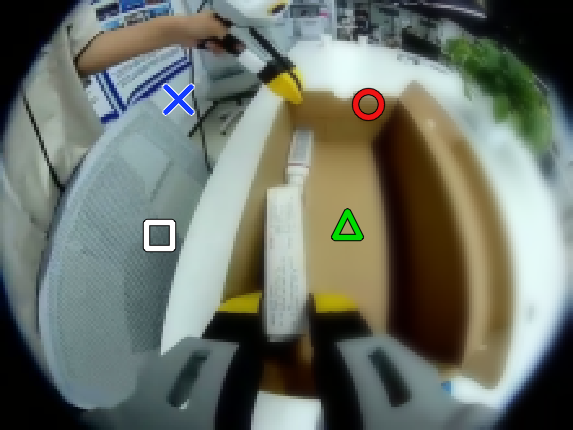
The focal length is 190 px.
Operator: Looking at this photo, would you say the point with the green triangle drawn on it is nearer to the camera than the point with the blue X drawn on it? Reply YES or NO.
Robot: YES
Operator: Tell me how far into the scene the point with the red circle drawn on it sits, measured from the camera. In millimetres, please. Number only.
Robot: 201
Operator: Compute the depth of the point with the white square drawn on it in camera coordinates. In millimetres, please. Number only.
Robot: 222
